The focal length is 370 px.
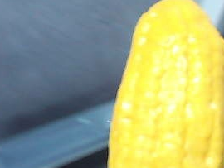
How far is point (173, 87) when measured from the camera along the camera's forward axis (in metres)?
0.10

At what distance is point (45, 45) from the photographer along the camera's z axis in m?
0.40

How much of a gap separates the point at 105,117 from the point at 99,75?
0.08 metres

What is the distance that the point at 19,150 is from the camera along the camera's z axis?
0.971 feet

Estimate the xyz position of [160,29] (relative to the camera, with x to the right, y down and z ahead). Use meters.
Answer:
(0.014, -0.016, 0.107)

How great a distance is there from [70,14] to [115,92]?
4.22 inches

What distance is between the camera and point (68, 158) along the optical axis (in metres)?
0.30

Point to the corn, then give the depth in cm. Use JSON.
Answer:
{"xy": [168, 132], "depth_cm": 9.9}

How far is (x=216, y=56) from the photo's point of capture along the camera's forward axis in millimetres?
105

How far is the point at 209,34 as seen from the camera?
0.11 meters

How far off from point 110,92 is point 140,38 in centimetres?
26.2

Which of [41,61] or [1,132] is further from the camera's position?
[41,61]

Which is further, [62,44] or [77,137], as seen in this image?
[62,44]

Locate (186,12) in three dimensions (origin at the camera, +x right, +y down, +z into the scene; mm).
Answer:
(22, -21, 110)

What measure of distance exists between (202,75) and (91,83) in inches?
10.98

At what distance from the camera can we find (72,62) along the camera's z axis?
15.27 inches

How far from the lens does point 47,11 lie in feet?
1.38

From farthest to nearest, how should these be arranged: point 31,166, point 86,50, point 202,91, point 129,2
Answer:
1. point 129,2
2. point 86,50
3. point 31,166
4. point 202,91
